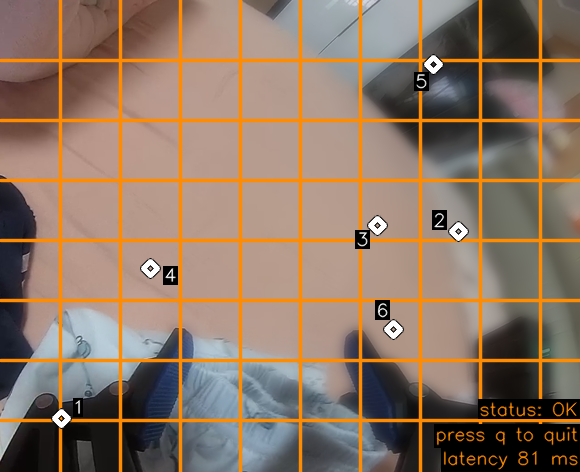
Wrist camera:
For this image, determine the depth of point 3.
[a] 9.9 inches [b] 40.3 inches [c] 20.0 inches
[c] 20.0 inches
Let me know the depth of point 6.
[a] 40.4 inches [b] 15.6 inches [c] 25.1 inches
[b] 15.6 inches
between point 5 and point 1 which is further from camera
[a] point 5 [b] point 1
[a] point 5
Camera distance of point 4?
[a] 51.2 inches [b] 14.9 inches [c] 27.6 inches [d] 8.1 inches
[d] 8.1 inches
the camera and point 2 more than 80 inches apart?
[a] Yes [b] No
[b] No
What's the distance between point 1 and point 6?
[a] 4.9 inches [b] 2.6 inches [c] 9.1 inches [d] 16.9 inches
[d] 16.9 inches
